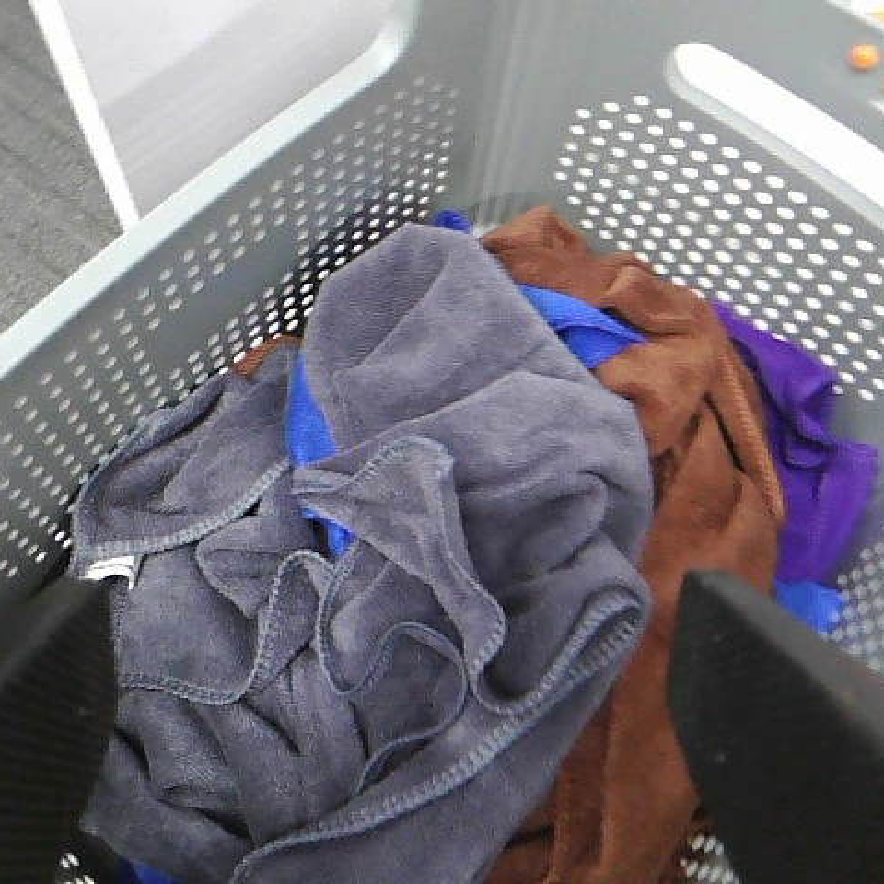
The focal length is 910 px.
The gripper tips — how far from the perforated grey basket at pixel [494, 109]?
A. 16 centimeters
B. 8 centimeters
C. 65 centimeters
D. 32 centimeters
D.
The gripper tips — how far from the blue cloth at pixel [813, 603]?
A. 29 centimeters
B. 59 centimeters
A.
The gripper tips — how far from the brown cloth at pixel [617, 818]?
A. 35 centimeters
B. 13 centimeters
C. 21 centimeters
C.
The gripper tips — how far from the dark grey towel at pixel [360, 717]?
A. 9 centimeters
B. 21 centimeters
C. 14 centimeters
B.
